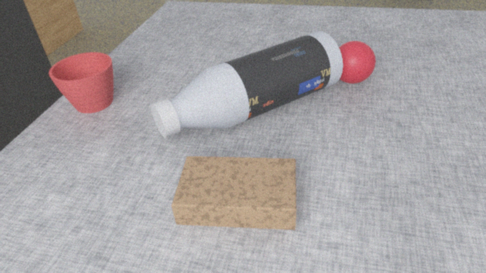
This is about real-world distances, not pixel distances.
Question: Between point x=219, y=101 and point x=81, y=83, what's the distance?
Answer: 13.6 cm

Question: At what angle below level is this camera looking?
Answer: 39 degrees

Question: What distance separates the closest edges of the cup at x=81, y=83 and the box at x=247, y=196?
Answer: 13.2 cm

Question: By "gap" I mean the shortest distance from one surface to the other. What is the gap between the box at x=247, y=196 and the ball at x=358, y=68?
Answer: 13.7 cm

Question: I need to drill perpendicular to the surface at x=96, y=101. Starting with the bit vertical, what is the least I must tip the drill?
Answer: 74 degrees

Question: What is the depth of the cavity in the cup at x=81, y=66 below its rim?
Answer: 3.6 cm

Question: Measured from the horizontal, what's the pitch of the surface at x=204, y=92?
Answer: 38 degrees

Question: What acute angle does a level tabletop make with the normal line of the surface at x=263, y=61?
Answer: 71 degrees

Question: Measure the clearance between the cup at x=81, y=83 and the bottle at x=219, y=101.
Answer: 7.2 cm

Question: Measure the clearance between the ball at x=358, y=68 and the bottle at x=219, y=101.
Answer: 0.6 cm

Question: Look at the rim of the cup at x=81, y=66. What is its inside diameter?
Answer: 5.4 cm

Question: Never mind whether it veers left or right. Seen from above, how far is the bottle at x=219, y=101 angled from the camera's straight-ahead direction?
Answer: 61 degrees

